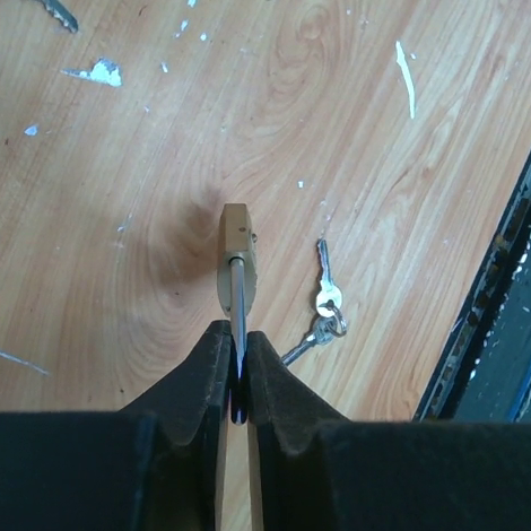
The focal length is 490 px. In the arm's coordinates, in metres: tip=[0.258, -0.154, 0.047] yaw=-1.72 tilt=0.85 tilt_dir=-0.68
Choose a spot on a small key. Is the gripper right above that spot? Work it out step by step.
Small key: at (329, 294)
Spot straight below the gripper: (186, 309)
Error right in the image ≈ 0.069 m
Error up in the image ≈ 0.000 m
Image right, in the arm's axes = (cos(yaw), sin(yaw)) = (cos(-1.72), sin(-1.72)) = (-0.149, -0.989)
Image up, in the arm's axes = (-sin(yaw), cos(yaw)) = (0.989, -0.149)
Move = error right · image right + error up · image up = 0.069 · (-0.149, -0.989) + 0.000 · (0.989, -0.149) = (-0.010, -0.068) m
New position = tip + move = (0.258, -0.154) + (-0.010, -0.068) = (0.248, -0.222) m
Distance to move = √((-0.010)² + (-0.068)²) = 0.069 m
Lined up (within 0.02 m)? 0.069 ≥ 0.02, so no
